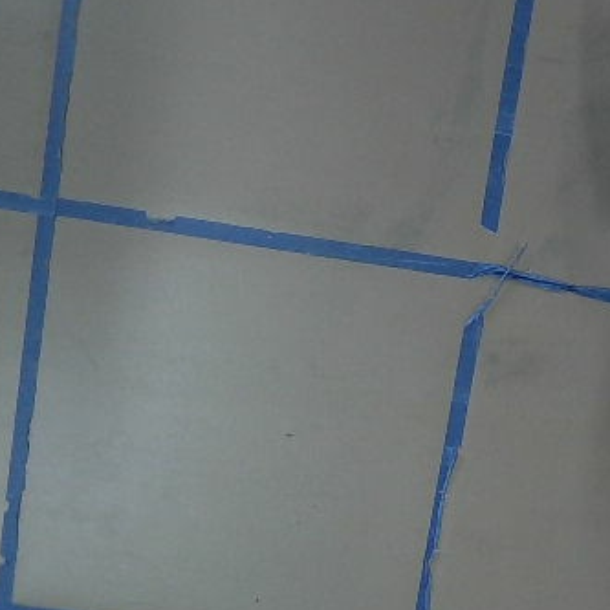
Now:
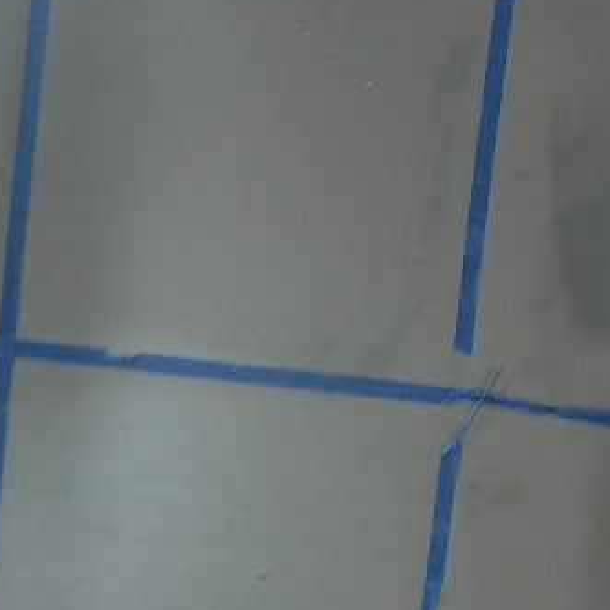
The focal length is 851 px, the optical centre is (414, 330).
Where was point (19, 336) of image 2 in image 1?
[61, 195]
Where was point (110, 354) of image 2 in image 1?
[150, 216]
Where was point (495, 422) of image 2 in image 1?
[516, 297]
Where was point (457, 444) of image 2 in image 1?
[479, 316]
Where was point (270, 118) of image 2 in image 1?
out of view
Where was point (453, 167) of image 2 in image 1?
[488, 48]
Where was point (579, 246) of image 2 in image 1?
[605, 131]
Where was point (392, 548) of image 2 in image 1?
[413, 413]
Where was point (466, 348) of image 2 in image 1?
[492, 226]
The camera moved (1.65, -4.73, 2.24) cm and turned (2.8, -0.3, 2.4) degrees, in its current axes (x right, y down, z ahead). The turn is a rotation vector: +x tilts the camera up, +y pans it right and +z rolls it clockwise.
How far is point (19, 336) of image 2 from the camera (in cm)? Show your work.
Same point in image 1: (61, 195)
Lens distortion: small
With the camera's turn undone = (61, 195) rotated by (-2.8, 0.3, -2.4) degrees = (64, 252)
Parallax in y = 252 - 336 = -84 px
Pixels from centre = 252 - 330 = -78 px
Depth = (focal length * move down - pixels from centre * move ahead) / parallax = (851 * (-4.73) - (-78) * 2.24) / (-84) = (-4025.23 - (-174.72)) / (-84) = -3850.51 / (-84) = 45.8 cm
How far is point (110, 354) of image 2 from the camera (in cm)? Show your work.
Same point in image 1: (150, 216)
Lens distortion: small
With the camera's turn undone = (150, 216) rotated by (-2.8, 0.3, -2.4) degrees = (153, 269)
Parallax in y = 269 - 354 = -85 px
Pixels from centre = 269 - 330 = -61 px
Depth = (focal length * move down - pixels from centre * move ahead) / parallax = (851 * (-4.73) - (-61) * 2.24) / (-85) = (-4025.23 - (-136.64)) / (-85) = -3888.59 / (-85) = 45.7 cm
